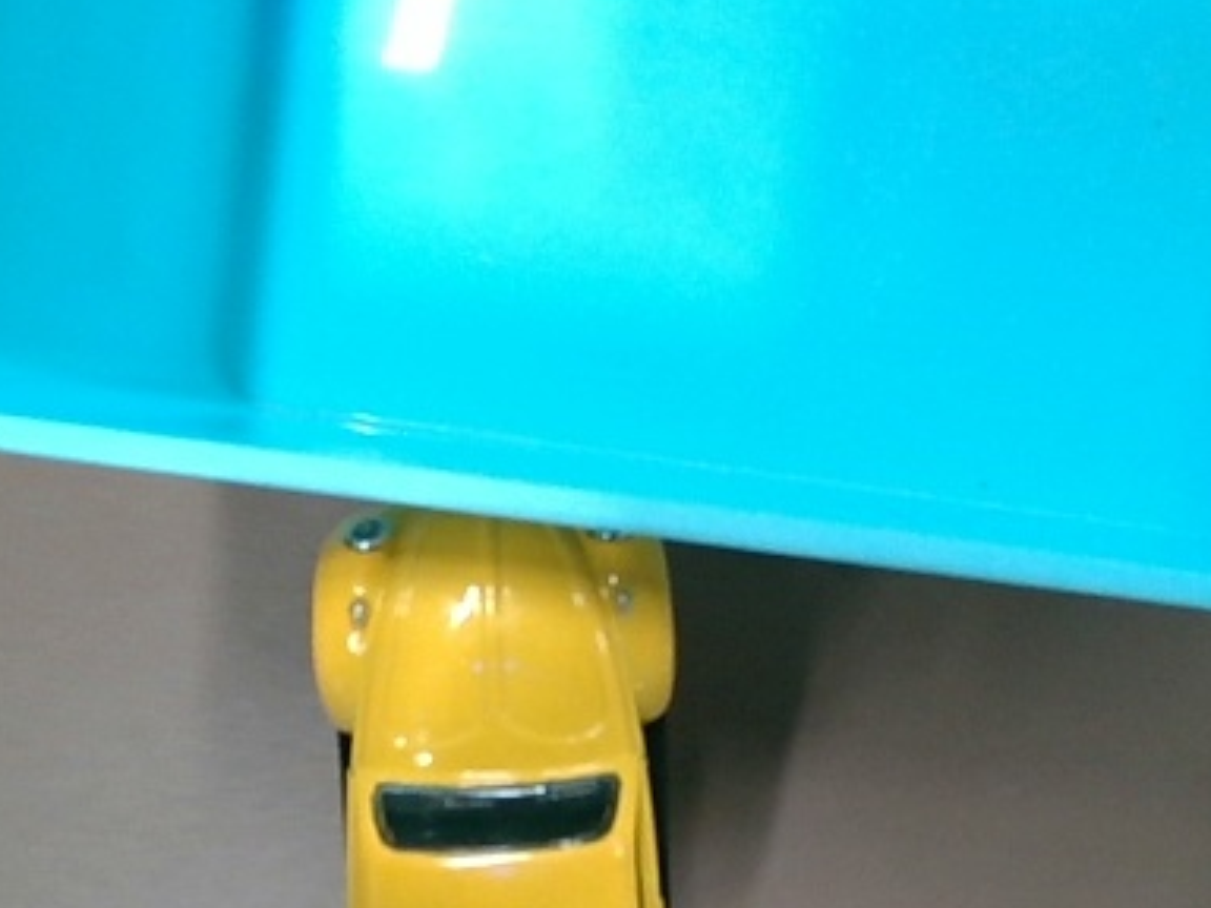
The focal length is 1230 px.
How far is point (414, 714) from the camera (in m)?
0.15
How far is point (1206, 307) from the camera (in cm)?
23.6
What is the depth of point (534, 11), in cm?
22.9
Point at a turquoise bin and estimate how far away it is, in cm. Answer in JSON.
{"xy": [1099, 219], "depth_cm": 23.4}
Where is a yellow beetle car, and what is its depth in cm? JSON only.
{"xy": [496, 654], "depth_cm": 14.9}
